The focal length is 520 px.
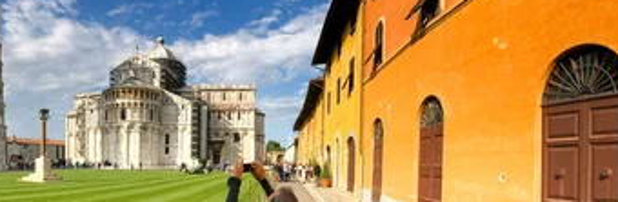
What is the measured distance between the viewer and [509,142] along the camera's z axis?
737 cm

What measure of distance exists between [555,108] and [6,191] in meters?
20.4

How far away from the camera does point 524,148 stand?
23.3 feet

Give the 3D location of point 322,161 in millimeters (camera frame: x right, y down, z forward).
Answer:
(851, 3705, 31994)

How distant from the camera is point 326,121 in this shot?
101ft

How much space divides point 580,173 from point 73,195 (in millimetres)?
17663

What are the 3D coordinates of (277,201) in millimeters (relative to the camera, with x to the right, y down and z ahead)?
(-182, 575, 2975)

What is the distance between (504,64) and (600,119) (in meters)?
1.67

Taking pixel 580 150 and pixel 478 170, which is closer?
pixel 580 150

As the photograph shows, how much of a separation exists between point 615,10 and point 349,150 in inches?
605

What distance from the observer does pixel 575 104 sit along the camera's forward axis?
6528mm

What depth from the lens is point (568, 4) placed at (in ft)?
21.2

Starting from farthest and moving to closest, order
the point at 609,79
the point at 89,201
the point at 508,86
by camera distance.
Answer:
the point at 89,201
the point at 508,86
the point at 609,79

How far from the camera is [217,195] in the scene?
20821 millimetres

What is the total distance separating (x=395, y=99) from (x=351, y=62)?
7357 millimetres

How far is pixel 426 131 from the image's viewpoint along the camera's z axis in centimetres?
1099

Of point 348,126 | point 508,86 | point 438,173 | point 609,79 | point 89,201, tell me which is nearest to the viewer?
point 609,79

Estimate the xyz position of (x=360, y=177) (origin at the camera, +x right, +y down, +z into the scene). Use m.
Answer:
(1.77, 2.59, 17.62)

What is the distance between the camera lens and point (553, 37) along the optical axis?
6.68 m

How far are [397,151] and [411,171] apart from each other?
1.32 meters

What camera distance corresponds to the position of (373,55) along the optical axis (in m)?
16.6

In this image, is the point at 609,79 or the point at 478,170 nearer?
the point at 609,79
